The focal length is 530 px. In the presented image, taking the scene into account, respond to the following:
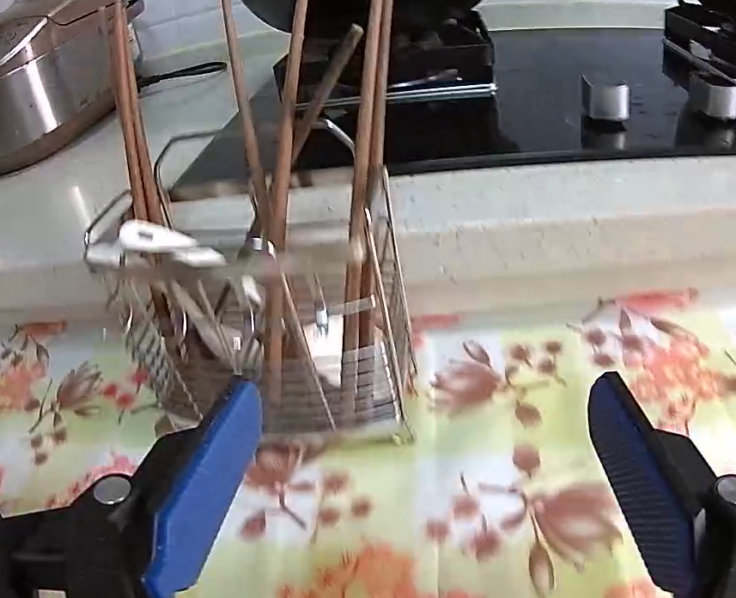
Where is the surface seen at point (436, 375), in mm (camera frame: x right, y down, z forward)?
(44, 51, 343)

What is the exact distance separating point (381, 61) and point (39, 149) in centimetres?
53.6

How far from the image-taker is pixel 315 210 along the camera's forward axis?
0.34m

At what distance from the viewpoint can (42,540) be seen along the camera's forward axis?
2.79 inches

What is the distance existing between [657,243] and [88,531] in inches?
12.48

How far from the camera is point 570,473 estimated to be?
266 mm

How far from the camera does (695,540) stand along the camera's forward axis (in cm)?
6.1

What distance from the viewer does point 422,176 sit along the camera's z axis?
35.2cm

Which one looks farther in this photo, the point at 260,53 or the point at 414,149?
the point at 260,53

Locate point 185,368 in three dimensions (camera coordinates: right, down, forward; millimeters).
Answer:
(-99, 38, 273)

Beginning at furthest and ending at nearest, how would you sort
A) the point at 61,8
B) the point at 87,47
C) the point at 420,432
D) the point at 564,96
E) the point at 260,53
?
the point at 260,53, the point at 87,47, the point at 61,8, the point at 564,96, the point at 420,432

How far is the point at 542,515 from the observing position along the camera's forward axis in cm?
25.0

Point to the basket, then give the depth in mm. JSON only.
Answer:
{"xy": [269, 336], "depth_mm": 250}

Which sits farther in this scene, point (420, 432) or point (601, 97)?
point (601, 97)

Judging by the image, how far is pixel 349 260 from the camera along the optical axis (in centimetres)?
21.5

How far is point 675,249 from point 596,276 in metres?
0.06

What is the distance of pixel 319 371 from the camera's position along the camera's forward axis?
277 mm

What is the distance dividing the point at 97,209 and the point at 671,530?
1.517 feet
